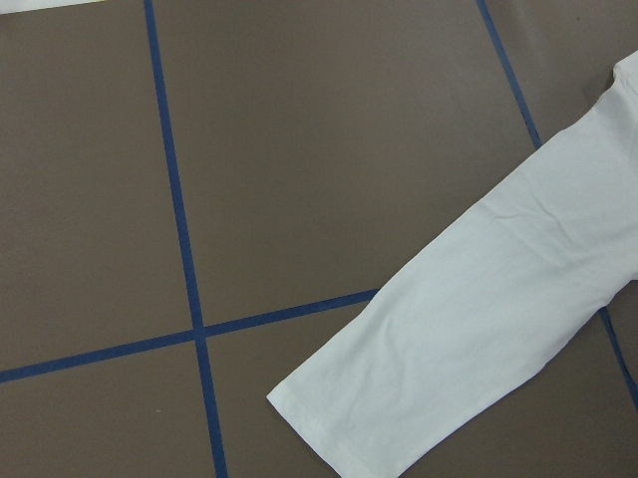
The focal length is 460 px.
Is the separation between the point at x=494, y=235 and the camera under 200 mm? No
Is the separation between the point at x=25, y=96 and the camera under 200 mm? No
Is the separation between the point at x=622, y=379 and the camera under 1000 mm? Yes
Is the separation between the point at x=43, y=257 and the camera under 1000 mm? Yes
